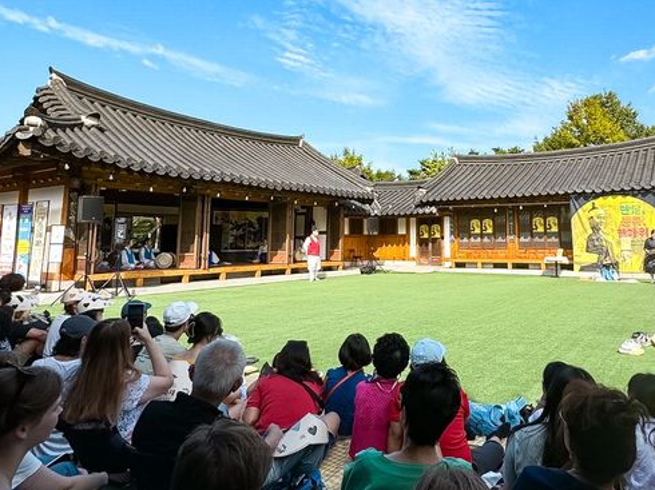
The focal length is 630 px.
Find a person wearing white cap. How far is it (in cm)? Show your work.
Pixel: (170, 333)
Edge pixels: (145, 371), (190, 301)
Apparent span = sqrt((190 - 145)^2 + (371 - 301)^2) = 83 px
Physical span ≈ 65.8 cm
Distance from the camera = focal length * physical span / apparent span = 630 * 65.8 / 83 = 499.4 cm
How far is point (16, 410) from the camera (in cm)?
242.6
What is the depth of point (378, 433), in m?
3.457
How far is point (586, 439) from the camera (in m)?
2.350
